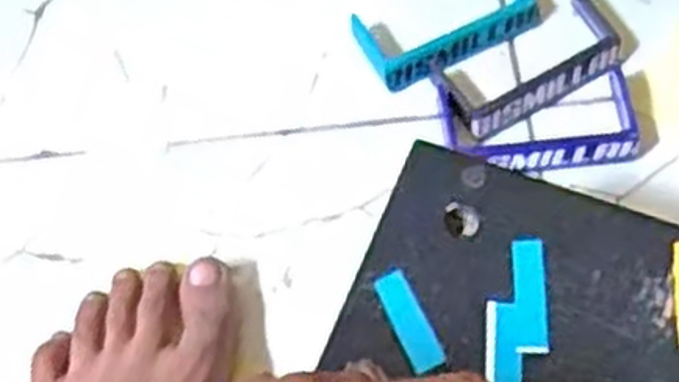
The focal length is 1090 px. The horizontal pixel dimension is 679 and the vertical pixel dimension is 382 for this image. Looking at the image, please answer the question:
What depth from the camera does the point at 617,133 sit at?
591 mm

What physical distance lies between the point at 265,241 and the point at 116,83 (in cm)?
13.4

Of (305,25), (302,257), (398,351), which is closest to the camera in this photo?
(398,351)

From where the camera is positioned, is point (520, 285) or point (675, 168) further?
point (675, 168)

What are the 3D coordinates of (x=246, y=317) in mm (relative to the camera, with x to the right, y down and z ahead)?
(-47, 65, 571)

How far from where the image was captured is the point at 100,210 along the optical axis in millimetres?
600

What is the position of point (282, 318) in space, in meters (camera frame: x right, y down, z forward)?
(-0.029, 0.065, 0.568)

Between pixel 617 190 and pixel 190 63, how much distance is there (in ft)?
0.839

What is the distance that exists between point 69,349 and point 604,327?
0.883 ft

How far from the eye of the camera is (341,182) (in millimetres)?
602

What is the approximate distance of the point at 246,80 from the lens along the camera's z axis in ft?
2.084

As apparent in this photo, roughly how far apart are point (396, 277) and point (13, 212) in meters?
0.264

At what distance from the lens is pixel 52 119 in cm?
62.9

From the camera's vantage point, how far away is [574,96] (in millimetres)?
613

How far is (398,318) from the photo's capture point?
423mm

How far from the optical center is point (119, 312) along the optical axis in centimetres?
55.3

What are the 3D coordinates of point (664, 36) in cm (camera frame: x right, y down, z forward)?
(19.3, -9.2, 63.3)

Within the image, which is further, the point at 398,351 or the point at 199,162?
the point at 199,162

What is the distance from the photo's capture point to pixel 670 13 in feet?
2.104

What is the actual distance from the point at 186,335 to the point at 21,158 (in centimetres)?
15.8

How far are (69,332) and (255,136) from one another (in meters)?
0.145

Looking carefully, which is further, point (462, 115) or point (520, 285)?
point (462, 115)

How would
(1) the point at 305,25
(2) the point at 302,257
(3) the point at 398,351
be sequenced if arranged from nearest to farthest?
(3) the point at 398,351 → (2) the point at 302,257 → (1) the point at 305,25
